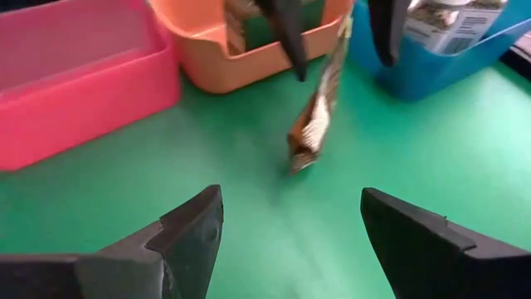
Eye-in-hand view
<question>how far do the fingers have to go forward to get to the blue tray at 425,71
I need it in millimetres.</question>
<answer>170</answer>
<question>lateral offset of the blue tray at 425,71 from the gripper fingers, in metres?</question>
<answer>right by 0.139</answer>
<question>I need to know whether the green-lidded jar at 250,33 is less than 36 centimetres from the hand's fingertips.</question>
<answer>Yes.</answer>
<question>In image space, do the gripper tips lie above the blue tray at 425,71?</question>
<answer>No.</answer>
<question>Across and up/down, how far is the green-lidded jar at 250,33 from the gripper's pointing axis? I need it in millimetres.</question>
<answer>left by 28 / up by 71</answer>
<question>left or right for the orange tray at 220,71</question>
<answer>left</answer>
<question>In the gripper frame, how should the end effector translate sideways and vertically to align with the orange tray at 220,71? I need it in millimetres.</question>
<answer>left by 56 / up by 37</answer>
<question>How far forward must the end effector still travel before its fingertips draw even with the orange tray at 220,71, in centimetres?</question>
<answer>16.7</answer>
